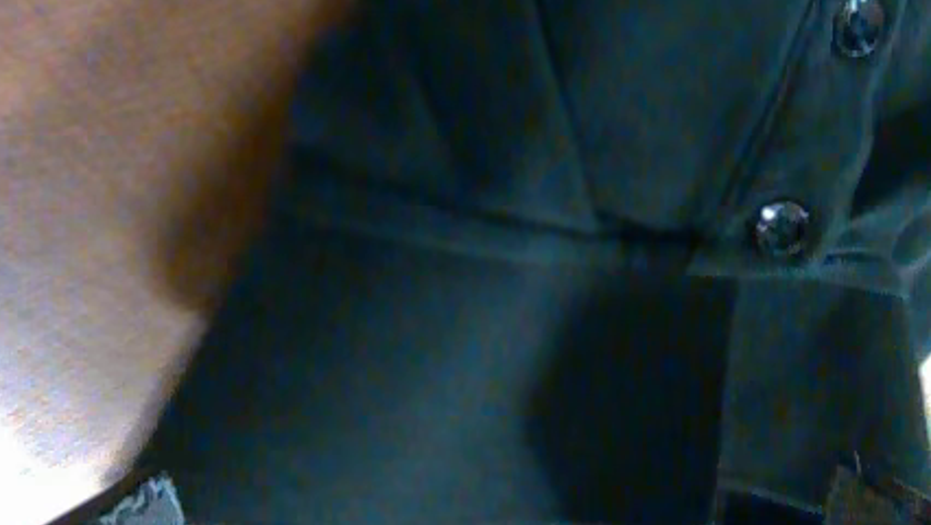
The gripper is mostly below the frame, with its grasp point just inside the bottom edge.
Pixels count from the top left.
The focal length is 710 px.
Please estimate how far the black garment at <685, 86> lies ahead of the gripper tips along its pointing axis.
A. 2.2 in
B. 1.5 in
A.
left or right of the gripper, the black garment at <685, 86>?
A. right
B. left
A.
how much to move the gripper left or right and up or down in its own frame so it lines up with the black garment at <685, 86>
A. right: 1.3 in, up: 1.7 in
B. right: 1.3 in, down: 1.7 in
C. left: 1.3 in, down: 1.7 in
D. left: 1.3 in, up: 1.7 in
A.
